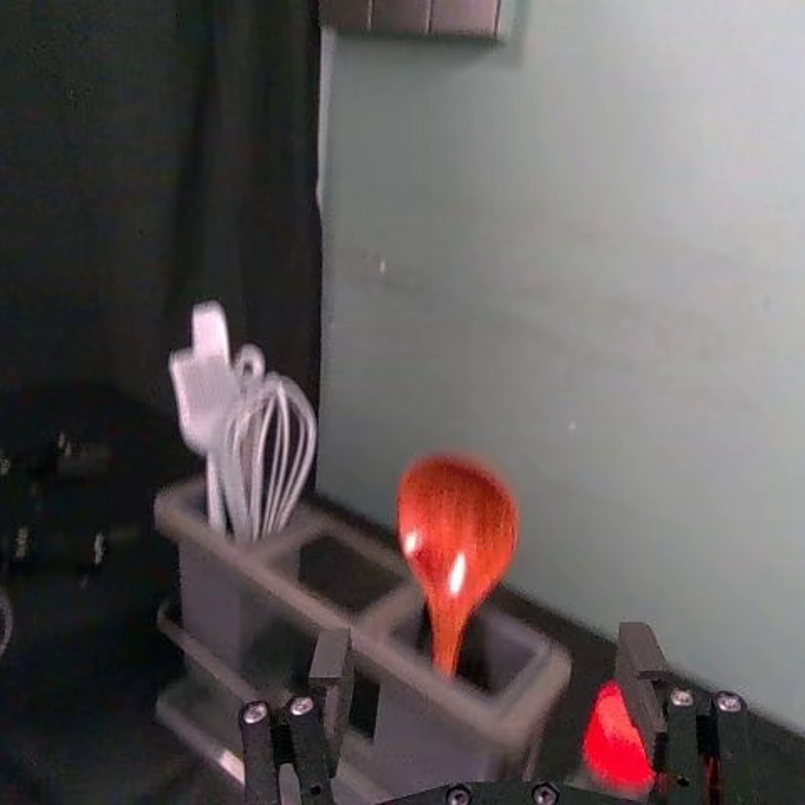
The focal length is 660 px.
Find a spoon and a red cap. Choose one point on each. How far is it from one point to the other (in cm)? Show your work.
Spoon: pixel (458, 515), depth: about 31.2 cm
Red cap: pixel (614, 755), depth: about 25.1 cm
Gap in the image plane: about 10.0 cm
Depth gap = 31.2 - 25.1 = 6.1 cm
Distance = sqrt(gap in the image plane^2 + depth gap^2) = sqrt(10.0^2 + 6.1^2) = 11.7 cm
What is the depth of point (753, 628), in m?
0.783
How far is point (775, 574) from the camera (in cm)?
75.2
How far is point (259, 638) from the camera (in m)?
0.369
